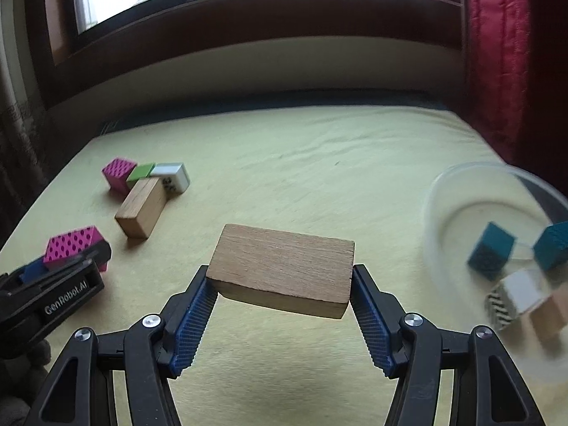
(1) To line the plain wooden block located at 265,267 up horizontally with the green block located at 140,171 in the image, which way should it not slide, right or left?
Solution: right
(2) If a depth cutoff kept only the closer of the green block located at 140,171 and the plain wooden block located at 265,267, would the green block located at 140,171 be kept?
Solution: no
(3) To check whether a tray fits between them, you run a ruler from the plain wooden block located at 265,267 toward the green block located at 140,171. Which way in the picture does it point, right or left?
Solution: left
